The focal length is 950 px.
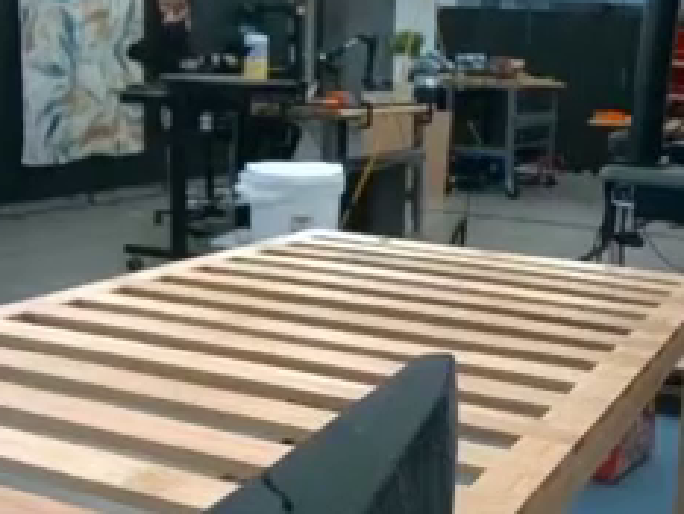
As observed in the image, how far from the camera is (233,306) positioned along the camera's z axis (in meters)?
0.421

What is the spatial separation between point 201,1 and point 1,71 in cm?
127.6

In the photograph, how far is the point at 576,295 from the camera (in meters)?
0.449

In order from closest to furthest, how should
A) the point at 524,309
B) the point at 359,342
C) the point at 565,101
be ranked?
the point at 359,342 → the point at 524,309 → the point at 565,101

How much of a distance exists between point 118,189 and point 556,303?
5216mm

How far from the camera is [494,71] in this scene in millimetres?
4708

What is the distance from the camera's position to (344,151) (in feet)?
14.644

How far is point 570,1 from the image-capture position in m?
4.639

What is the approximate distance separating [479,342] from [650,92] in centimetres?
96.9

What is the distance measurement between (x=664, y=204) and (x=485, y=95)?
3.773 meters

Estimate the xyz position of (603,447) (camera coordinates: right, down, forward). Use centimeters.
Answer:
(8.3, 6.0, 29.2)

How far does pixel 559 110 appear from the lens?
4.772 metres

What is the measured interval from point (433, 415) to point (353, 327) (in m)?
0.305

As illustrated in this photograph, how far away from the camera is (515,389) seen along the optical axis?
31.4 cm

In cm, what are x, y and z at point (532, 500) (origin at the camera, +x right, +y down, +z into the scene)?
(4.9, 6.2, 23.7)

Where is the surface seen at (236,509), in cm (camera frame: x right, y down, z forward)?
(-0.7, 1.8, 7.2)

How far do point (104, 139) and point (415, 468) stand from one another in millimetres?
5296

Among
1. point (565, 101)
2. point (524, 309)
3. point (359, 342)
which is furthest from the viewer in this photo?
point (565, 101)

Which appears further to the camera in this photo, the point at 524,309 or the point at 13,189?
the point at 13,189

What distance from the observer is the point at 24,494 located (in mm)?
240

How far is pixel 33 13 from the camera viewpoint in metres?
4.869
